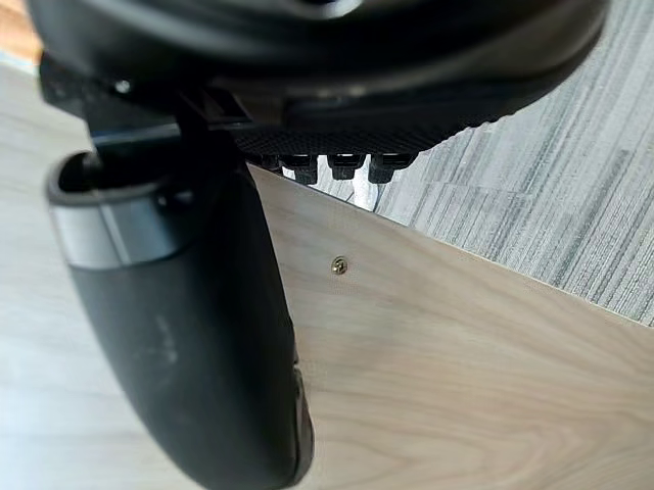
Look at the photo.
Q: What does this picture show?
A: A black gripper-like device with a silver band hangs over a pale wood-grain surface with a small round brass-coloured piece on it, beside a grey streaked carpet.
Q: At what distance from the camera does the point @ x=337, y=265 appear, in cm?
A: 14.0 centimeters
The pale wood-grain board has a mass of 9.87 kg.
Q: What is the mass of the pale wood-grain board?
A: 9.87 kg
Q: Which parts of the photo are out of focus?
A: The black parts closest to the camera look blurry.
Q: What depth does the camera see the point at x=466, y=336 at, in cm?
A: 18.5 centimeters
